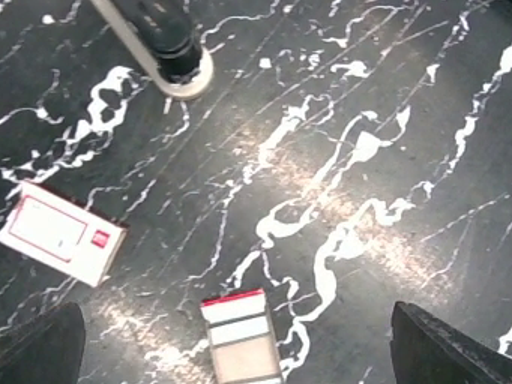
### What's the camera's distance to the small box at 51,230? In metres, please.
0.351 metres

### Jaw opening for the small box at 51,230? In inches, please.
1.5 inches

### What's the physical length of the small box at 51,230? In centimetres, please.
6.6 centimetres

